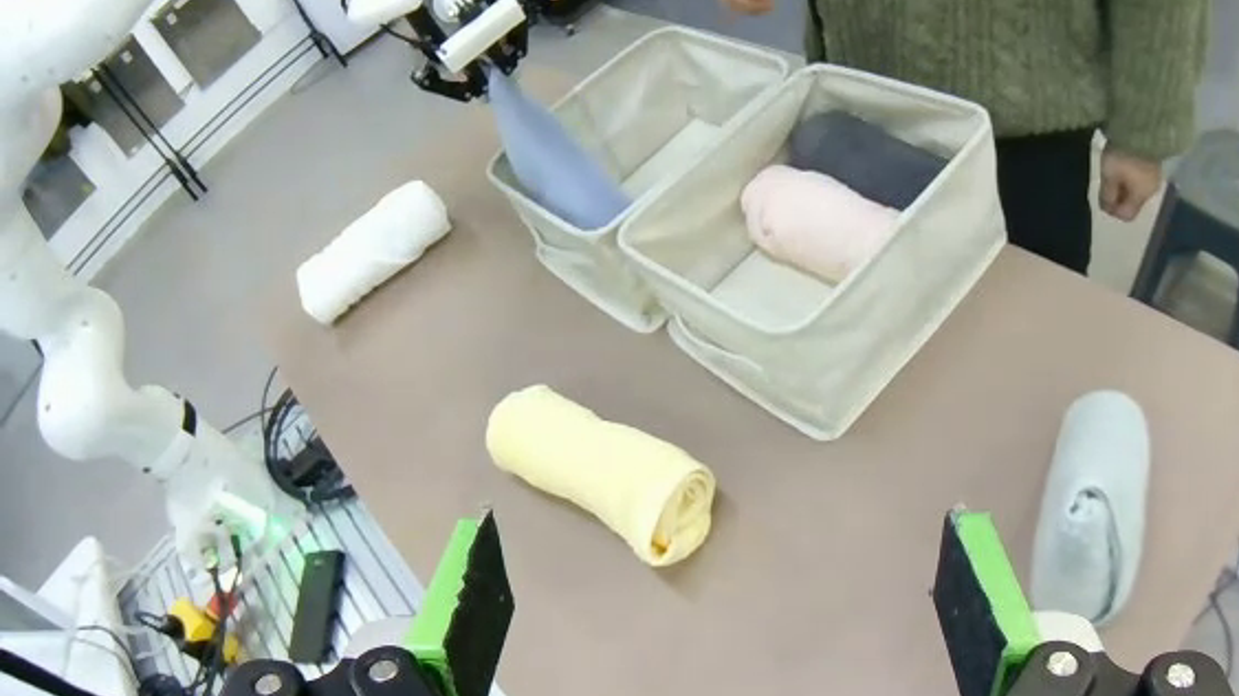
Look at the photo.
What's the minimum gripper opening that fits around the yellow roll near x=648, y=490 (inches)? 2.9
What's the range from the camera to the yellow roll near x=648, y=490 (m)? 0.577
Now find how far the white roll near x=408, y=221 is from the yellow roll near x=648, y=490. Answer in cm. 55.5
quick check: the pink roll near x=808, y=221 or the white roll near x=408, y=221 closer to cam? pink roll
